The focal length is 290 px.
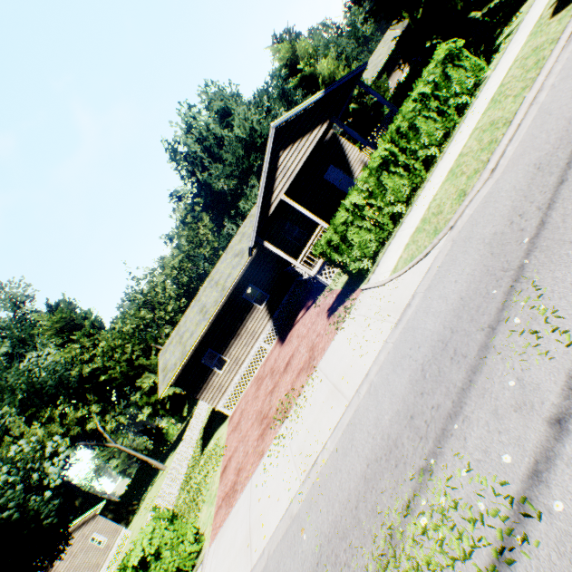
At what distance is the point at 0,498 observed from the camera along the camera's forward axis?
10.3 m

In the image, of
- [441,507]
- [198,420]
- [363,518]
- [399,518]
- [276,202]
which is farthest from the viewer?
[198,420]

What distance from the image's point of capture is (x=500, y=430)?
339 centimetres

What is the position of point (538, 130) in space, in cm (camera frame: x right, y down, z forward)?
(535, -328, 612)

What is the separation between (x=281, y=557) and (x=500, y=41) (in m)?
19.3

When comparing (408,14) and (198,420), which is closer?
(408,14)

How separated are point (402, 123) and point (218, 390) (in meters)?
17.6

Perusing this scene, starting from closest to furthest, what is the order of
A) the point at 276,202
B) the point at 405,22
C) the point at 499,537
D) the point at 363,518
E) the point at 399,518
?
1. the point at 499,537
2. the point at 399,518
3. the point at 363,518
4. the point at 276,202
5. the point at 405,22

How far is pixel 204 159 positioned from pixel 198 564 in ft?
194

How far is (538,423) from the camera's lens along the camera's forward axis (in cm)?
309

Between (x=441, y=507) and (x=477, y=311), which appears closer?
(x=441, y=507)

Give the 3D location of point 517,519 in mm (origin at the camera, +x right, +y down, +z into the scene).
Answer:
(2229, 2254, 2798)

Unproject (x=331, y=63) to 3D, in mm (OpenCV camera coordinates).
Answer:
(3373, -16606, 21558)

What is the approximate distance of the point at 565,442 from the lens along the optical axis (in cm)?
280

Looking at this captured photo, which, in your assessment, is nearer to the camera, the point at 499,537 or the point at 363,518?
the point at 499,537

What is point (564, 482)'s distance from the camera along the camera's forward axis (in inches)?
104

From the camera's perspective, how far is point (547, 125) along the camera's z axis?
5974 mm

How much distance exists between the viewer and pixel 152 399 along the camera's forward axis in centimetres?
3893

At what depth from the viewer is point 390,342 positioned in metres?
6.58

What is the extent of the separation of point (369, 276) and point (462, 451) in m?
6.96

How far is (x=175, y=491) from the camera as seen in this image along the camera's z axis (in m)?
19.8

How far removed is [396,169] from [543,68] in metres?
4.31

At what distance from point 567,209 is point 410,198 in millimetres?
7130
